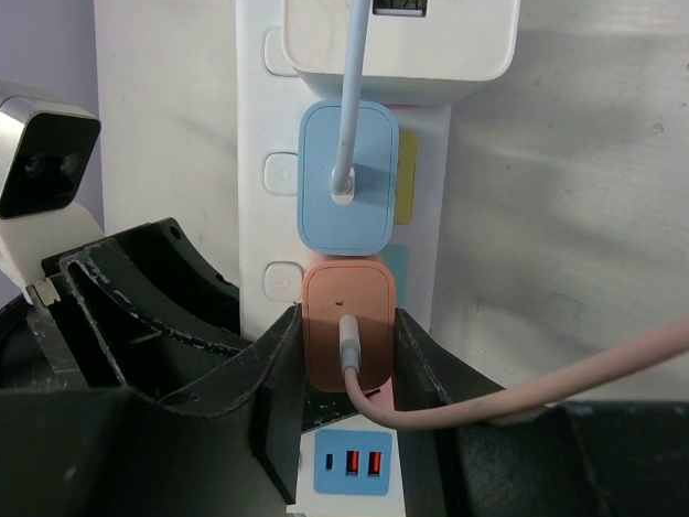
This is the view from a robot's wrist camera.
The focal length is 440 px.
> how far away is point (451,169) from the camera in this shot
I need it in millimetres.
Roughly 182 mm from the viewpoint.
> When you look at this picture and think about how far things are from the camera, which would you say is nearer, the plug at (345,315) or the socket at (255,215)?
The plug is nearer the lens.
> How far is point (52,225) from where the picture was taken? I need it in millimetres.
Point (52,225) sits about 175 mm away.
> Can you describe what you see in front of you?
I see a white power strip on a pale grey surface, with several charger plugs and cables attached to it. My black gripper jaws are around one of the plugs. A small silver and black device with a dark glossy front is off to the left.
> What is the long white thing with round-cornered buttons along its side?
A power strip
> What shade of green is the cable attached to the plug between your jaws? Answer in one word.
Pink
